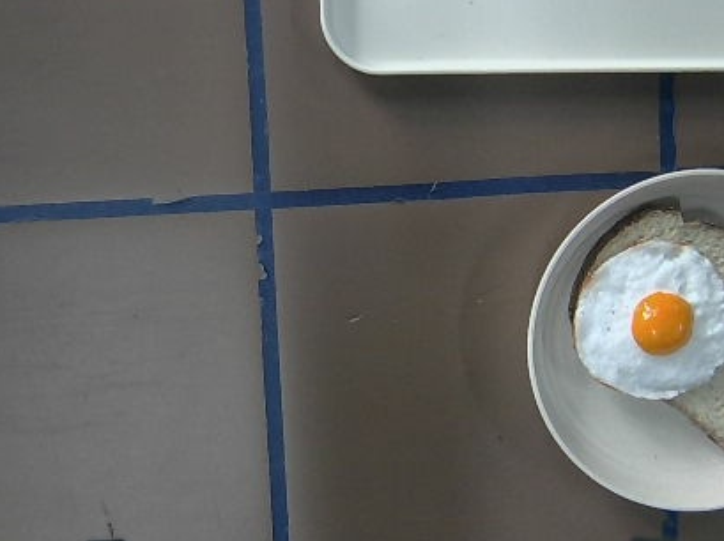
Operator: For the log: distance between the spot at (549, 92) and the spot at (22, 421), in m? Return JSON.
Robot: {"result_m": 0.368}
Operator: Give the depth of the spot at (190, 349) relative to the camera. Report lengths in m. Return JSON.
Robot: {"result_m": 0.484}
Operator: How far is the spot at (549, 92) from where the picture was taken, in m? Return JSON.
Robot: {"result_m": 0.488}
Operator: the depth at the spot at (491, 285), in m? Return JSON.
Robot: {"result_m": 0.496}
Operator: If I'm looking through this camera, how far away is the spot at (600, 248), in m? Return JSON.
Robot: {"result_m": 0.485}
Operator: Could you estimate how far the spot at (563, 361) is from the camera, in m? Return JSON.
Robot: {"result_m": 0.493}
